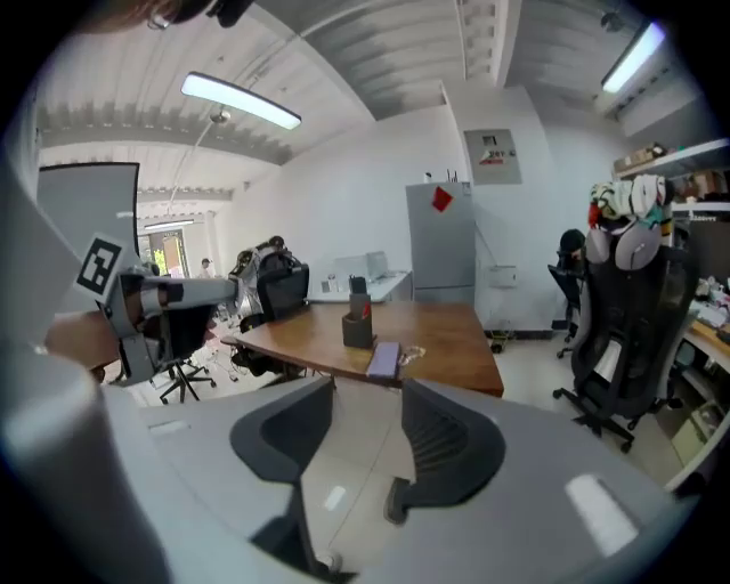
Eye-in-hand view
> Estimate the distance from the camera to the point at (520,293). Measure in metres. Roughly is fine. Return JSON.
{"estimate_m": 1.4}
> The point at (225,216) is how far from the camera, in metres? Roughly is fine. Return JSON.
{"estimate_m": 3.2}
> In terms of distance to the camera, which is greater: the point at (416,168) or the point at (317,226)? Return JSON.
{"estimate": "point at (317,226)"}
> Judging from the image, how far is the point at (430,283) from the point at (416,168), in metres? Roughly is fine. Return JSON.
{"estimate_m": 1.3}
